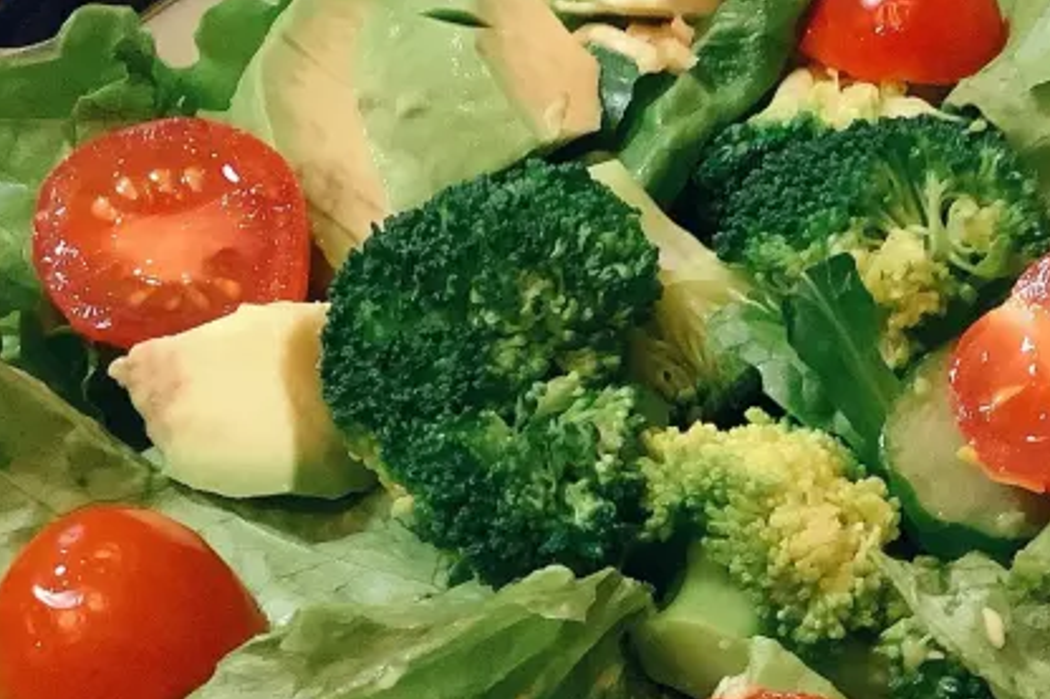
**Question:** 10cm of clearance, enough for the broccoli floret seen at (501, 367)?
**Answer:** Yes

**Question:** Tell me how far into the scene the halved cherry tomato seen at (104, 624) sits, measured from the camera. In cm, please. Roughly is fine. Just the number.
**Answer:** 23

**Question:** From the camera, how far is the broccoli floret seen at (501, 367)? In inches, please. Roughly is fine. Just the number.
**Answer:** 10

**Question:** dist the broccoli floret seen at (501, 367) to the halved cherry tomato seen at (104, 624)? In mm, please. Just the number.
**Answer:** 45

